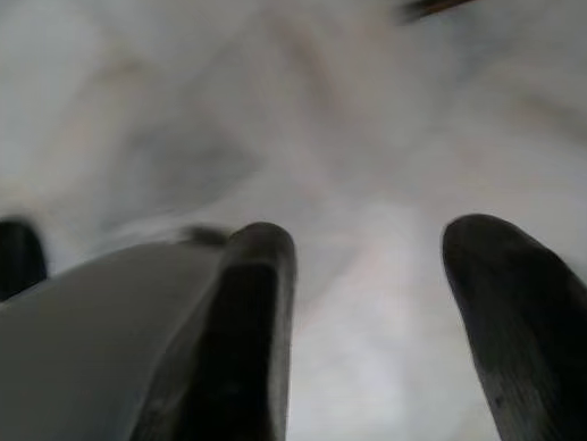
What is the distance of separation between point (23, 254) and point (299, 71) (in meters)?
0.43

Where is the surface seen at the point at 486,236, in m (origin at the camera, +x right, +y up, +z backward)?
(0.037, -0.003, -0.087)

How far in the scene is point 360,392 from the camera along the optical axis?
60.8 cm

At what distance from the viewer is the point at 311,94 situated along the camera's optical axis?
0.59 metres

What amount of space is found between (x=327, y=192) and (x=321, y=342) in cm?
19.8

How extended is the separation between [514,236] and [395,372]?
1.850 ft

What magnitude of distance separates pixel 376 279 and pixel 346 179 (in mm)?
136

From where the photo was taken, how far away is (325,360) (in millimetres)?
607

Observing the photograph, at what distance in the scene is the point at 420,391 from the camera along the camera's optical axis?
60.3 centimetres

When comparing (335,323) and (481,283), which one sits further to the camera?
(335,323)

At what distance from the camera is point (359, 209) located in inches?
23.34

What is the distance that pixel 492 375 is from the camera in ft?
0.25

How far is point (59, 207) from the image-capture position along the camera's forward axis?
0.61 metres

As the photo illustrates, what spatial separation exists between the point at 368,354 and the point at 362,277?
4.02 inches

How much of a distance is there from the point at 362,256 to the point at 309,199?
101 millimetres

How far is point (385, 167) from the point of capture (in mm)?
593

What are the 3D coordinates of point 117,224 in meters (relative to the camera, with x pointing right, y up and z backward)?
(-0.230, -0.005, -0.609)

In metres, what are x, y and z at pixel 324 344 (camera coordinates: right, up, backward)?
(0.041, -0.165, -0.606)

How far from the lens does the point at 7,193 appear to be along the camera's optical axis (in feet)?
2.02
